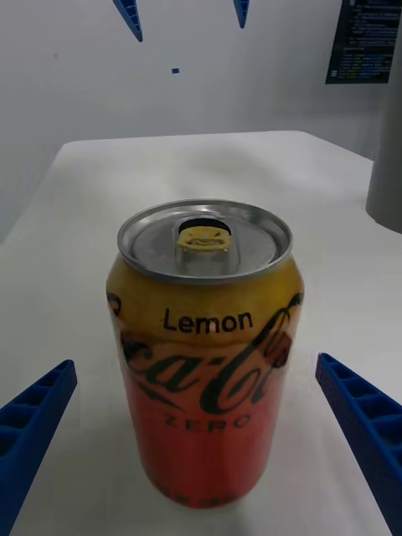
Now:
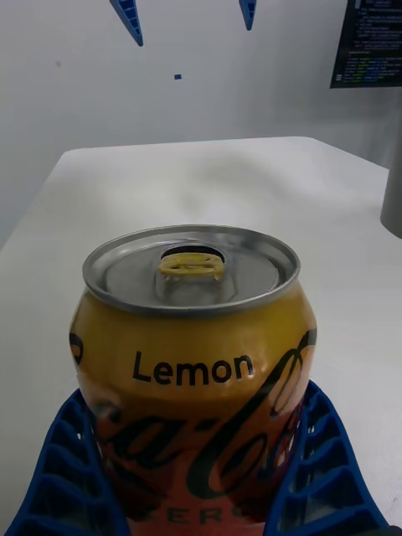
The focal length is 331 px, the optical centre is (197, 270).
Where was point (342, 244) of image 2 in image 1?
[327, 230]
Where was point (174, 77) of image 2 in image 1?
[172, 71]
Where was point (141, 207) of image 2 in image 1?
[141, 196]
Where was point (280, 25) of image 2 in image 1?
[277, 21]
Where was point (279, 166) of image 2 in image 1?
[272, 159]
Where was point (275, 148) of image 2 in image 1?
[269, 142]
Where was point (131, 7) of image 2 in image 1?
[132, 6]
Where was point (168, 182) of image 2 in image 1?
[166, 173]
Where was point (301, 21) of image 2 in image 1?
[297, 17]
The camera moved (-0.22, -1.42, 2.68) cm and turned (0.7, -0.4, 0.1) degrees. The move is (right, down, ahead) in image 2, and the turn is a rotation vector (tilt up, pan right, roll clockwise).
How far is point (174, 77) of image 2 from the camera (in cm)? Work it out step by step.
Match in image 1: (172, 71)
Lens distortion: small
Without the rotation = (172, 71) rotated by (-0.7, 0.4, -0.1) degrees = (174, 77)
Parallax in x = 174 - 174 = 0 px, too small to triangulate
Estimated depth ≈ 146.0 cm
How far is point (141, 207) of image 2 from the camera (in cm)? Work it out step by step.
Match in image 1: (141, 196)
Lens distortion: small
Without the rotation = (141, 196) rotated by (-0.7, 0.4, -0.1) degrees = (143, 200)
Parallax in y = 200 - 207 = -7 px, too small to triangulate
Estimated depth ≈ 45.4 cm
